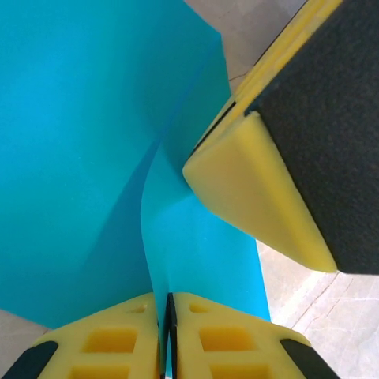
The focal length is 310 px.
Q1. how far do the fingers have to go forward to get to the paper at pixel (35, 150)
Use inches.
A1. 0.3

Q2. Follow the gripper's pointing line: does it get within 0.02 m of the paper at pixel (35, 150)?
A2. nope

